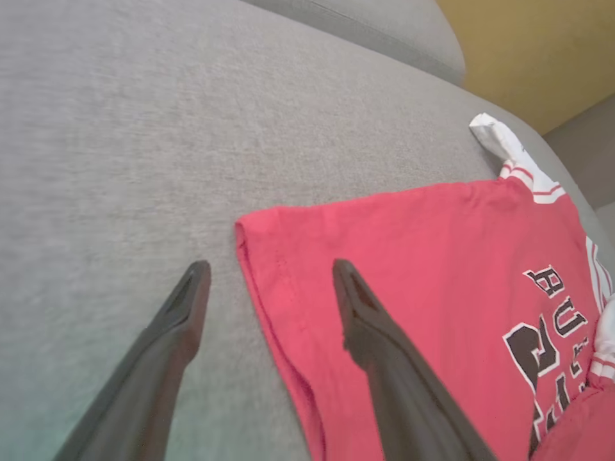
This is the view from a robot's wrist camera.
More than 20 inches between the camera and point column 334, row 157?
Nope.

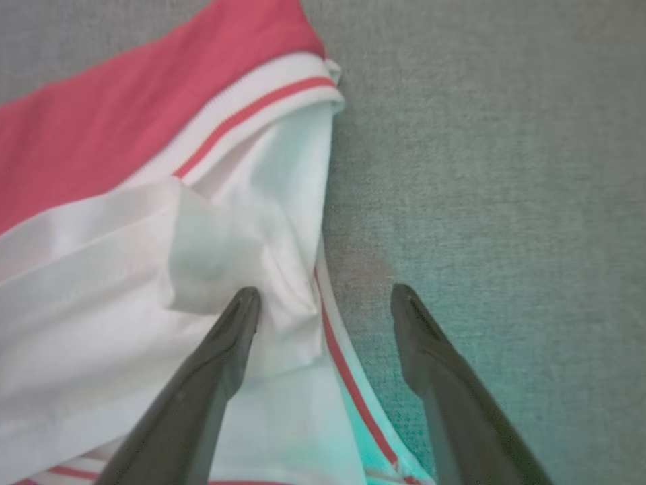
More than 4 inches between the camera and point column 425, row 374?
Nope.

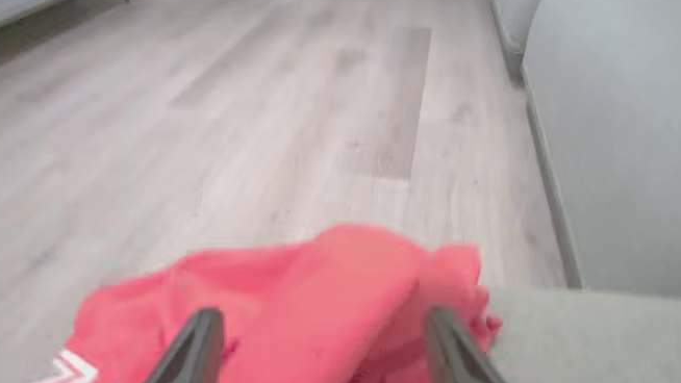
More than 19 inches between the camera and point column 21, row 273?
Yep.

